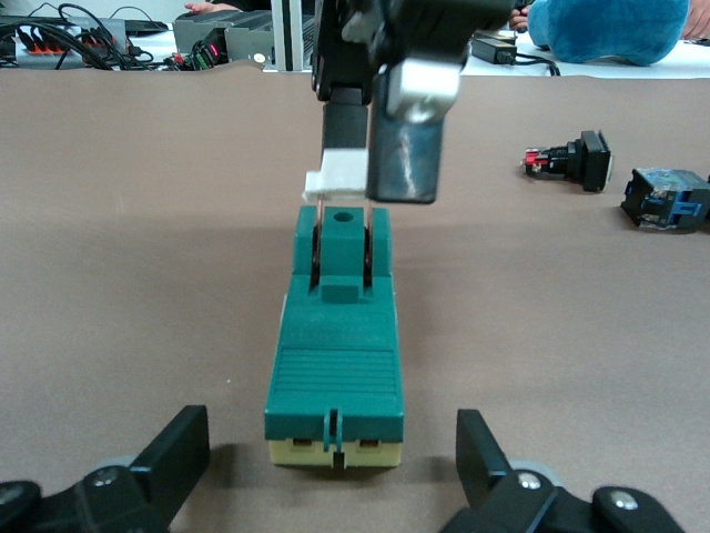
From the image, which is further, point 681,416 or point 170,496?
point 681,416

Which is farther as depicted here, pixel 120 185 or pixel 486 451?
pixel 120 185

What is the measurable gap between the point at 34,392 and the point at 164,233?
0.403ft

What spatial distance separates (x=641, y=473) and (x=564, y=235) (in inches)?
6.44

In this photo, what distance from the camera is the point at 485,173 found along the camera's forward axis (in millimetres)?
356

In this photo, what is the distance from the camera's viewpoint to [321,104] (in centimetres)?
51.0

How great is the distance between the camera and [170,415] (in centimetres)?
16.2

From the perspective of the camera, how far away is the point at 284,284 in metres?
0.230

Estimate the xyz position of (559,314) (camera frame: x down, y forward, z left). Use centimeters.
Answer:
(2.2, 21.5, -10.1)

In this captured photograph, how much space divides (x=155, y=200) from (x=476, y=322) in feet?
0.773

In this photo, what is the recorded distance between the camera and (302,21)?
0.610 m

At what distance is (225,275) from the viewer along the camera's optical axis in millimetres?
234

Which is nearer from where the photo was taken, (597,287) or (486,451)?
(486,451)

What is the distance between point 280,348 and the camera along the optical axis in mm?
151

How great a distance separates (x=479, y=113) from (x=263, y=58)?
0.366 m

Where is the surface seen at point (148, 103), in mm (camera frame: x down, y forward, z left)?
(-196, 499, 246)

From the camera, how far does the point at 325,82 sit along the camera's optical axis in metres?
0.206

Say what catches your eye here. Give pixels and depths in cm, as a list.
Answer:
- white lever (335, 183): 20.5 cm
- load switch (334, 355): 14.8 cm
